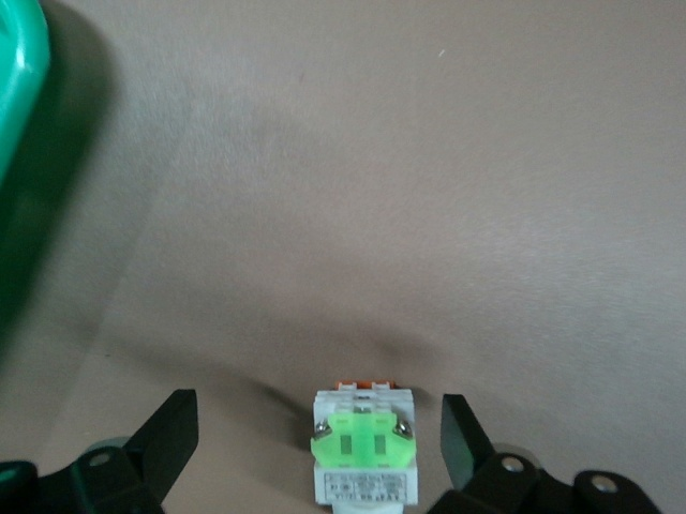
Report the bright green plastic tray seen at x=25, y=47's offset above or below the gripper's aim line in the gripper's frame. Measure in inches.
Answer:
up 5.3
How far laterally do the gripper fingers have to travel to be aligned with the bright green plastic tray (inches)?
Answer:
left 3.7
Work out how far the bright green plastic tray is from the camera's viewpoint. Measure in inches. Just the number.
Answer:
5.3
